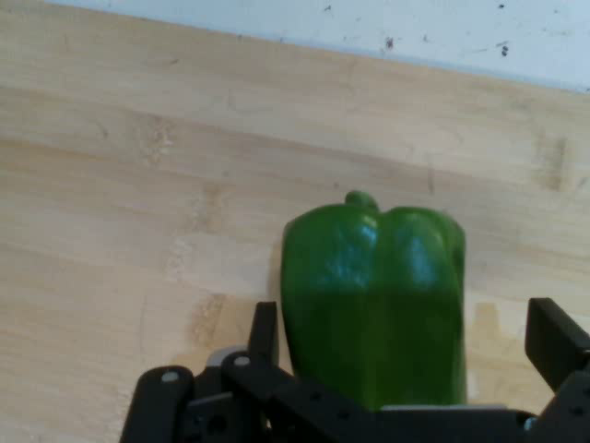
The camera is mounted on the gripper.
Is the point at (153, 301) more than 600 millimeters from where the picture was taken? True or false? False.
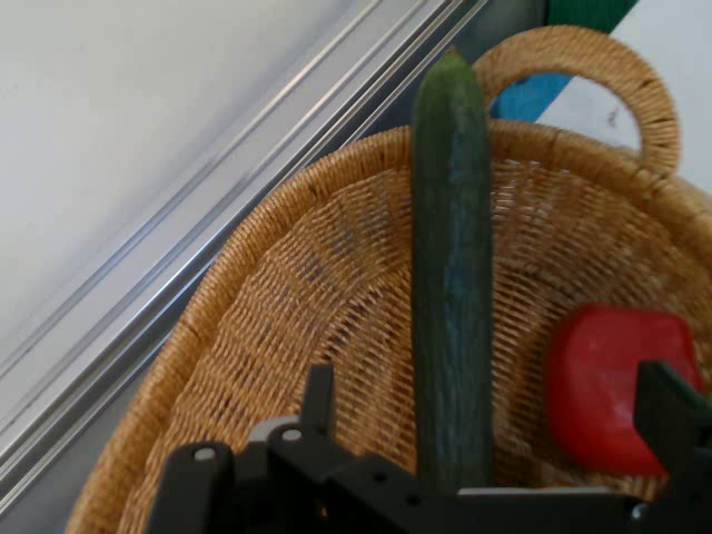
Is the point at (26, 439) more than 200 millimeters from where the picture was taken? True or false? True.
